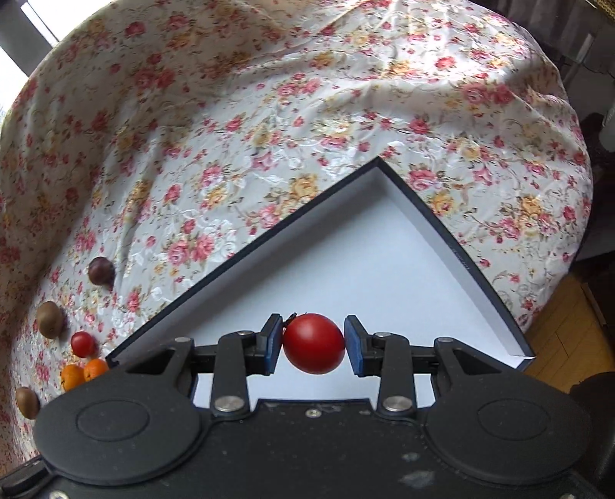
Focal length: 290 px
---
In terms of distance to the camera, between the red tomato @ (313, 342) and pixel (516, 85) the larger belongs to pixel (516, 85).
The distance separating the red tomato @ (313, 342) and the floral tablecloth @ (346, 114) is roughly 26.2 cm.
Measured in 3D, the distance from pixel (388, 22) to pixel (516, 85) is 20.1 cm.
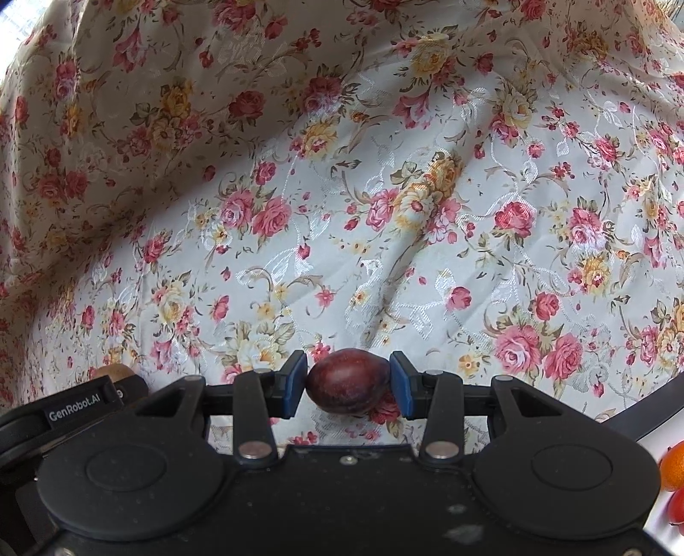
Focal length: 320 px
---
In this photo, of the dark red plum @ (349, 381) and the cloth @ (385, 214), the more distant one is the cloth.
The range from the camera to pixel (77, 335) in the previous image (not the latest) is 24.8 cm.
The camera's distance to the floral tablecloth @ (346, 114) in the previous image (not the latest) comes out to 29.5 cm.
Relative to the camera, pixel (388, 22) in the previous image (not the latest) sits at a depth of 30.2 cm.
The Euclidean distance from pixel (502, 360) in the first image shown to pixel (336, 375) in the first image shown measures 15.1 cm.
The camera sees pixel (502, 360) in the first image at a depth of 20.4 cm.
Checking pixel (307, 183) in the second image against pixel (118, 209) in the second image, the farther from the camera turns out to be pixel (118, 209) in the second image.
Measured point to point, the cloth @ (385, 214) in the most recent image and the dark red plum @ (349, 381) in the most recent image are 10.1 cm apart.
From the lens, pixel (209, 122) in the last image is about 18.6 cm away.
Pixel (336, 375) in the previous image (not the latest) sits 22.4 cm from the camera.
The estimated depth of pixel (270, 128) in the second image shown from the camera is 19.8 cm.
